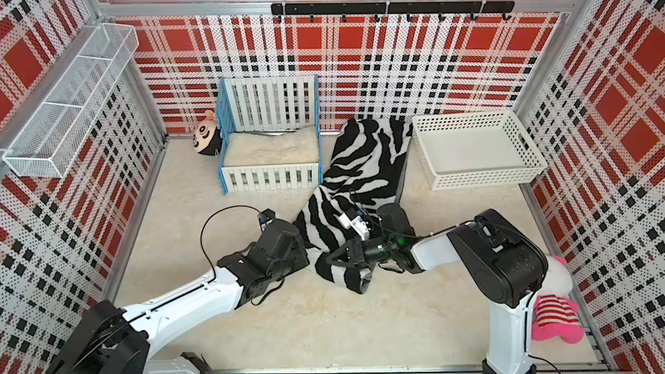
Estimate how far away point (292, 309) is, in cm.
87.4
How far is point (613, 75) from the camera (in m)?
0.83
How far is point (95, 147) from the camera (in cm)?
93.5
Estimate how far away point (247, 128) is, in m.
1.25
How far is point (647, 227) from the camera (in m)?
0.75
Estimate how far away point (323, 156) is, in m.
1.17
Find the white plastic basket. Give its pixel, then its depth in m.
(506, 156), 1.182 m
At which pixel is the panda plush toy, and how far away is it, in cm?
(206, 138), 111.3 cm
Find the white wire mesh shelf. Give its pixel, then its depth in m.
(78, 107), 0.710 m
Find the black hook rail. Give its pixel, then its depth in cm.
(476, 8), 90.6 cm
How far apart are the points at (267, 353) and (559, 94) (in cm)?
102.0
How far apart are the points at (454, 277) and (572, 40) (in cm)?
69.3
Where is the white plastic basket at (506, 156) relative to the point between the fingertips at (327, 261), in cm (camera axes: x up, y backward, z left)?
26.8, -27.7, -58.5
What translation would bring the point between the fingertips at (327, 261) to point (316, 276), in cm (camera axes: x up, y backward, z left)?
-3.9, -0.2, 2.6
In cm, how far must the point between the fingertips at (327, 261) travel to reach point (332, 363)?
22.4
